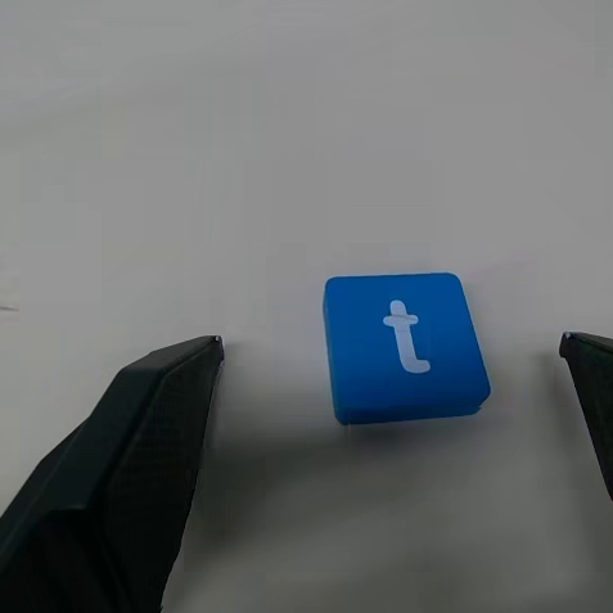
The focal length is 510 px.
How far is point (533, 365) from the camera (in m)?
0.118
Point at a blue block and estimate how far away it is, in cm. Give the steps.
Position in the image: (404, 348)
Edge pixels: (329, 352), (475, 340)
Span in the image = √((475 − 329)² + (352 − 340)²) = 146 px
Actual span ≈ 3.1 cm
Distance from the camera = focal length × actual span / span in the image = 510 × 3.1 / 146 = 10.8 cm
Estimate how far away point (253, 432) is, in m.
0.105
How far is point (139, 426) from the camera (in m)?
0.065
